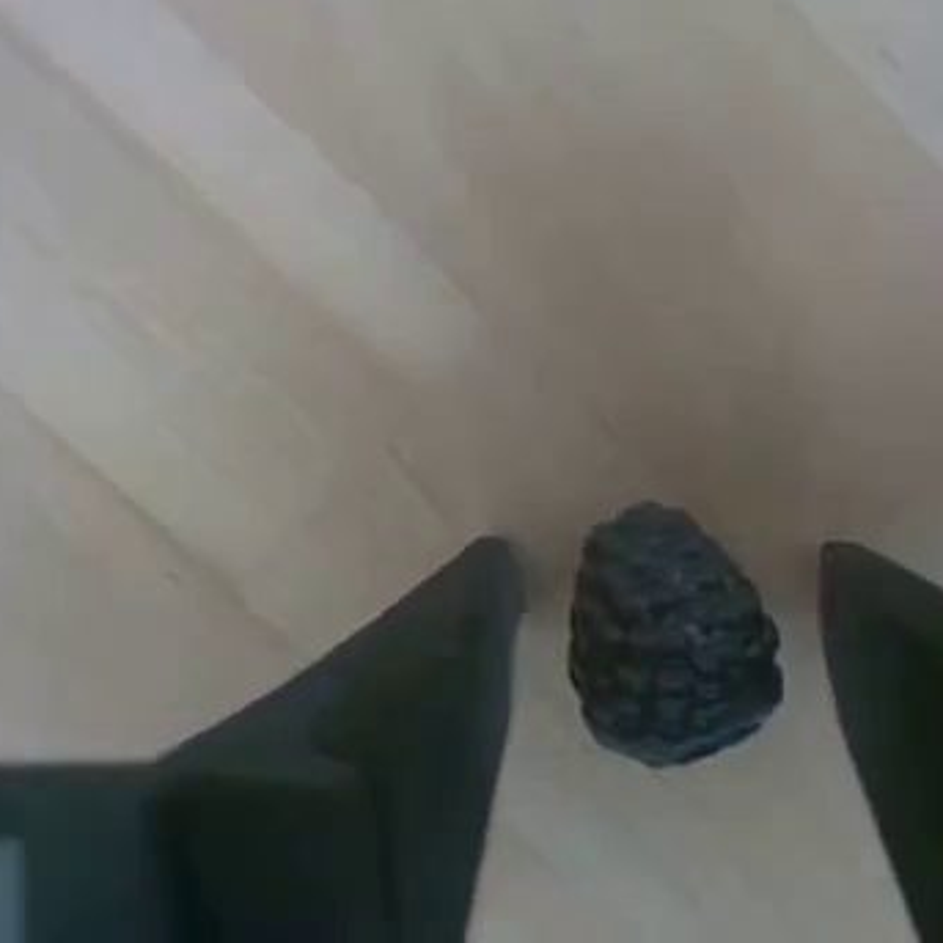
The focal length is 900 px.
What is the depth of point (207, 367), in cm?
8.1
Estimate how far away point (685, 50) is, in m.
0.072
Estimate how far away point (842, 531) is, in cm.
8.5
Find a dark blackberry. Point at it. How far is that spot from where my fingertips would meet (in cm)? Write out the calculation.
Where the fingertips would meet: at (683, 598), depth ≈ 10.9 cm
Dark blackberry: at (674, 636), depth ≈ 7.7 cm
Ahead = object depth - fingertip depth = 7.7 - 10.9 = -3.2 cm
Right of the fingertips ≈ -0.4 cm
Down from the fingertips ≈ -0.2 cm
Total distance = √(ahead² + right² + down²) = √((-3.2)² + (-0.4)² + (-0.2)²) = 3.2 cm
